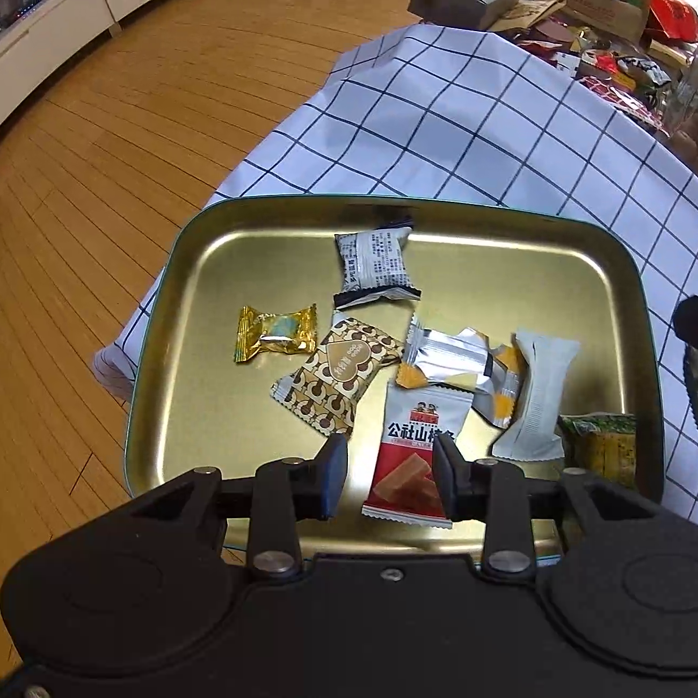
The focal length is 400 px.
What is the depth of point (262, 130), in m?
0.68
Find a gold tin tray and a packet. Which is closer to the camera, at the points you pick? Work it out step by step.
Gold tin tray: at (489, 270), depth ≈ 26.1 cm
Packet: at (402, 493), depth ≈ 20.4 cm
Comparison: 20.4 < 26.1
Closer to the camera: packet
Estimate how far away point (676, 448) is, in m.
0.23
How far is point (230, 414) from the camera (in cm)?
22.0
